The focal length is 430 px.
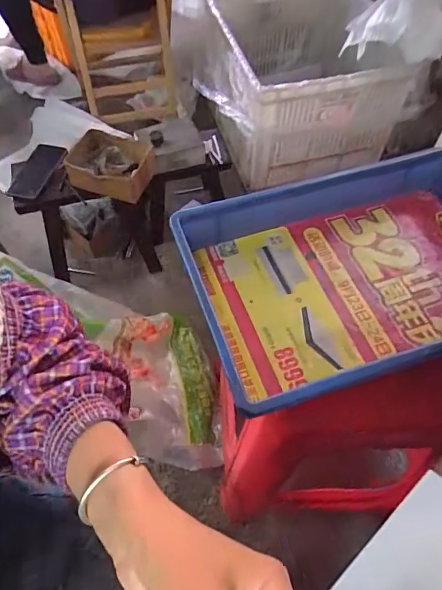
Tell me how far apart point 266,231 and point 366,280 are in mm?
158

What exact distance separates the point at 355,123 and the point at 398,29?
0.749ft

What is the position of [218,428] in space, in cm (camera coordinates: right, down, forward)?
(-0.5, 28.8, 91.7)

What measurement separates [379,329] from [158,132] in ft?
2.557

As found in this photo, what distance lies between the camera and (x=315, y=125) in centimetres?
121.3

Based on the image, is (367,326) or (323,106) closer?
(367,326)

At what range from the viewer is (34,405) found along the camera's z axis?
0.920 ft

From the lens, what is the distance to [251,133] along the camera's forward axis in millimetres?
1185

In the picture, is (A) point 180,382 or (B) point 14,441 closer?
(B) point 14,441

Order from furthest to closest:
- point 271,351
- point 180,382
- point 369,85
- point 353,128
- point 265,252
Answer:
point 353,128
point 369,85
point 180,382
point 265,252
point 271,351

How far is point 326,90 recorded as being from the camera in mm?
1111

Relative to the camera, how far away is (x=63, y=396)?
0.979 feet

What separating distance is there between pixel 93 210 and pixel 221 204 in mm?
643

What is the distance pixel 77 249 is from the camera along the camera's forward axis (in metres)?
1.169

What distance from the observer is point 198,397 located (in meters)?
0.935

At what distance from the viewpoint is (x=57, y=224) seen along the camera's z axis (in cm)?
113.2

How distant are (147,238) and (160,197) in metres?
0.123

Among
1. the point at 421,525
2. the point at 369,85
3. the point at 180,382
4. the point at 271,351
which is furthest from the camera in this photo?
the point at 369,85

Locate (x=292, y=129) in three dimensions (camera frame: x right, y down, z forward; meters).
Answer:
(0.199, -0.458, 1.212)

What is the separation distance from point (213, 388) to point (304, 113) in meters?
0.763

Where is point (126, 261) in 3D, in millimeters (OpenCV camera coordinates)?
(-265, -93, 1192)

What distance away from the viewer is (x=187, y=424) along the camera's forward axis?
0.877m

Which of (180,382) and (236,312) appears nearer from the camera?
(236,312)
